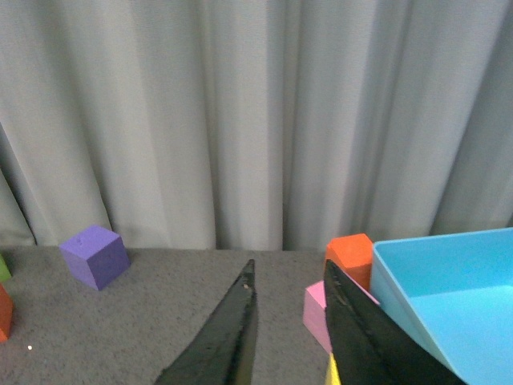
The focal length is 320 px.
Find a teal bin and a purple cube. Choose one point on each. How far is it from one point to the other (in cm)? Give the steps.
Teal bin: pixel (446, 318), depth ≈ 40.3 cm
Purple cube: pixel (94, 256), depth ≈ 43.5 cm
Difference across the image ≈ 46.9 cm
Depth difference = 43.5 - 40.3 = 3.2 cm
Total distance = sqrt(difference across the image^2 + depth difference^2) = sqrt(46.9^2 + 3.2^2) = 47.0 cm
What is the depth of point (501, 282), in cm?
44.0
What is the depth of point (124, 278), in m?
0.476
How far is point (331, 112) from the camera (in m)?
0.455
